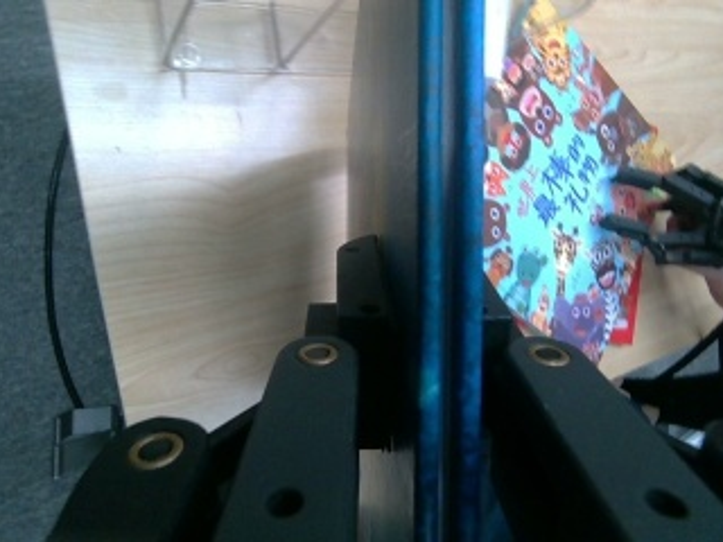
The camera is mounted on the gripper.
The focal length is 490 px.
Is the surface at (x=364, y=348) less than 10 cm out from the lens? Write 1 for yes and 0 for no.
1

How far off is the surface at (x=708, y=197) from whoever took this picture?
Depth: 46.7 cm.

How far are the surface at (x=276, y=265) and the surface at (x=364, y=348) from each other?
About 27.7 cm, straight-line.

